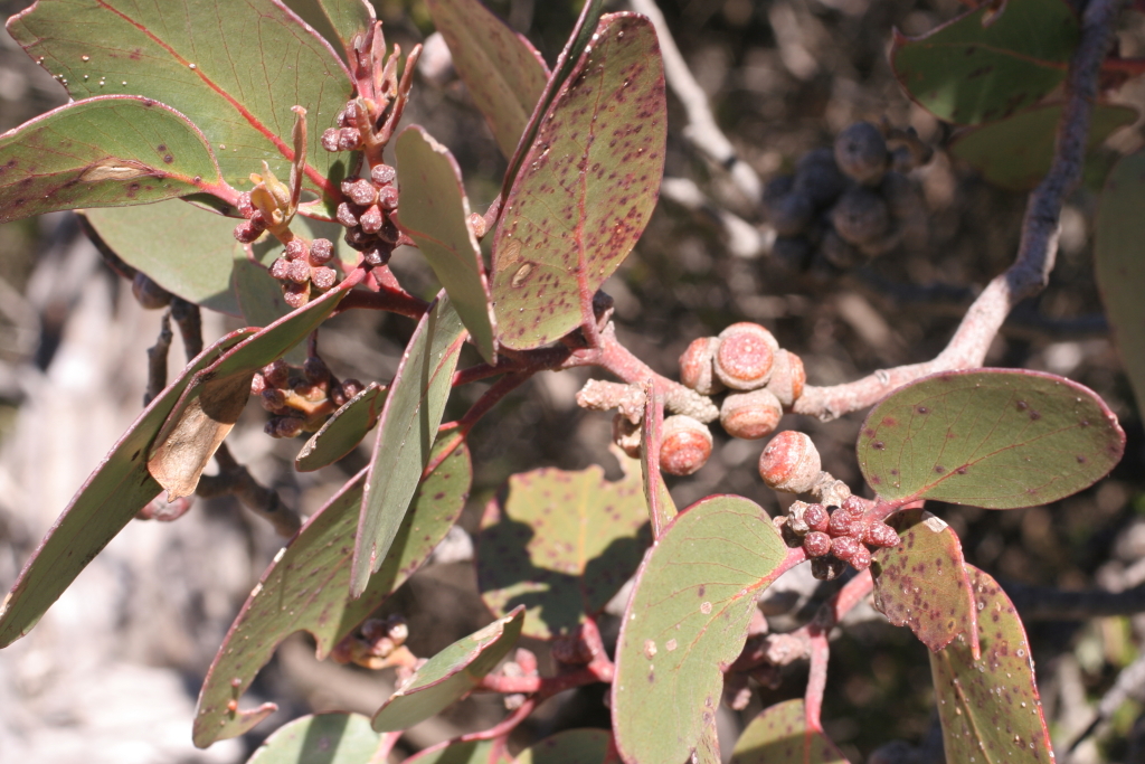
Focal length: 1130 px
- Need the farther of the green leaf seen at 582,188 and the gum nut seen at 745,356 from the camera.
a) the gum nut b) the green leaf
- a) the gum nut
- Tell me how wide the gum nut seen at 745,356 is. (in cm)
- 1.2 centimetres.
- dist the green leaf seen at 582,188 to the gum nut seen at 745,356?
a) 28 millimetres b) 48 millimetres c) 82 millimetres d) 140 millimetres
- b) 48 millimetres
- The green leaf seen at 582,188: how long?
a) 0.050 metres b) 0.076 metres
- a) 0.050 metres
